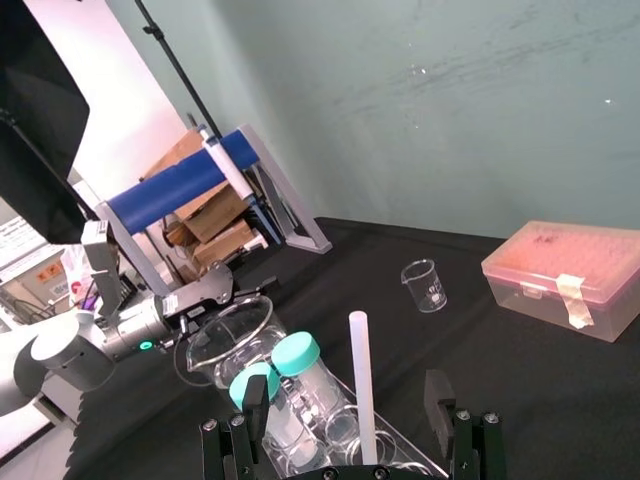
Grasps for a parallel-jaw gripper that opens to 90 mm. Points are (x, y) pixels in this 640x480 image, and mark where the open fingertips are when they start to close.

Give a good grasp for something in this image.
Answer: [[401, 300], [450, 280]]

